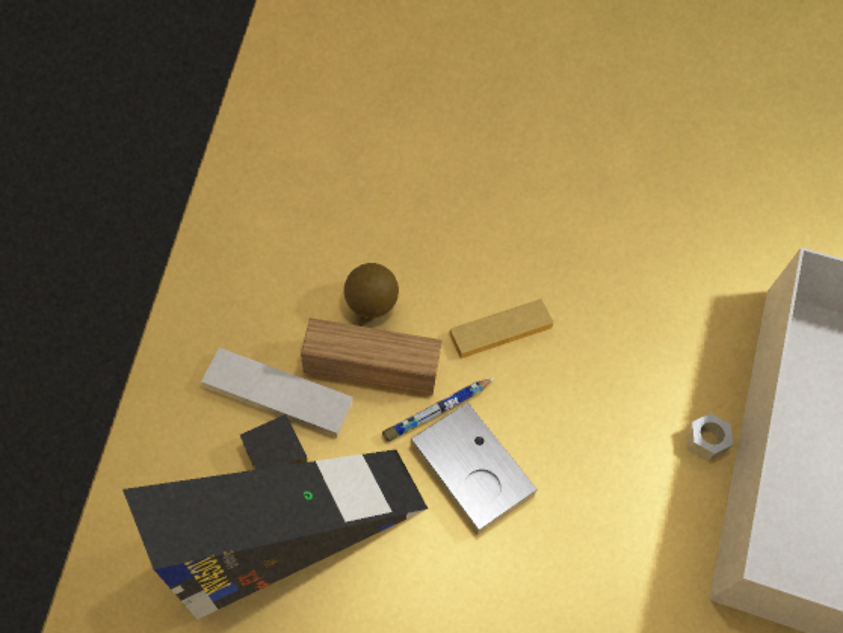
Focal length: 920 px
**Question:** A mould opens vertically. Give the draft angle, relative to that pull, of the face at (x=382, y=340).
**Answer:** 90°

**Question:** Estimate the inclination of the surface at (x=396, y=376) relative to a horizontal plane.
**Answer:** 89°

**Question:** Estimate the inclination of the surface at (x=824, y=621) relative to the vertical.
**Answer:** 0°

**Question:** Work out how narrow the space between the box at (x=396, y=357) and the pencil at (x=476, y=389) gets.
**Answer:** 0.3 in

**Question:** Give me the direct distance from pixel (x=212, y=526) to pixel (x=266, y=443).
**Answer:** 4.8 in

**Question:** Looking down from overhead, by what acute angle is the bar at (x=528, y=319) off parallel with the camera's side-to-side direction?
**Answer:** 22°

